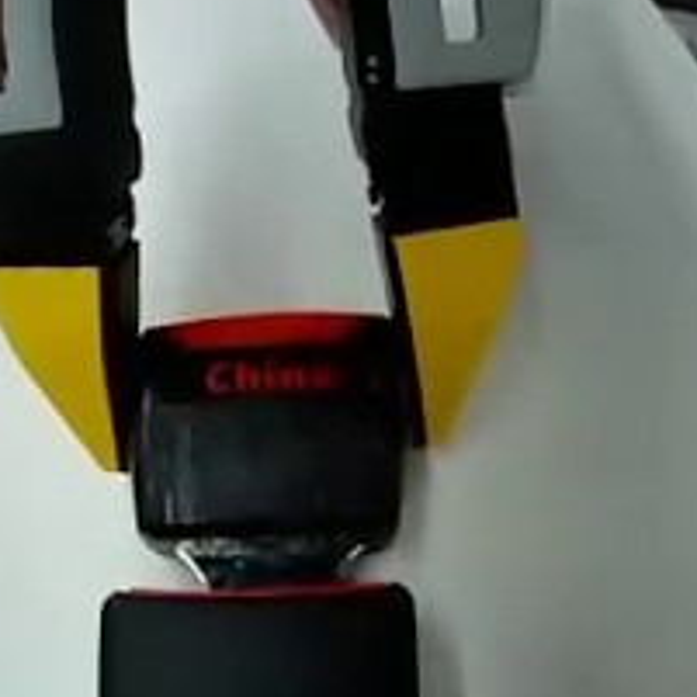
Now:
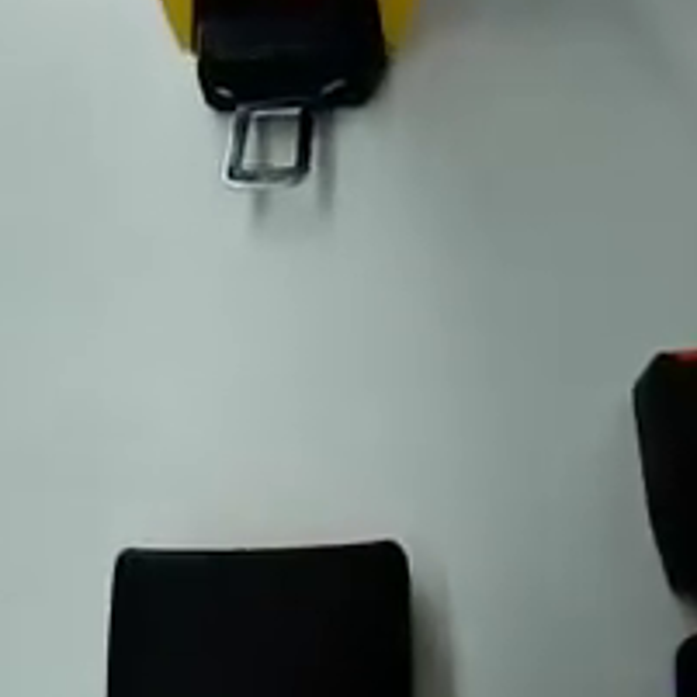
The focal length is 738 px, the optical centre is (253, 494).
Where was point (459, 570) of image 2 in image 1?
out of view
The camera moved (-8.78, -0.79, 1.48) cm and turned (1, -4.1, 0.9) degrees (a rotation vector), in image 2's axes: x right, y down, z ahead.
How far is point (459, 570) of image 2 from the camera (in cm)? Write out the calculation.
Same point in image 1: out of view, so can't triangulate
Depth ≈ 14.2 cm
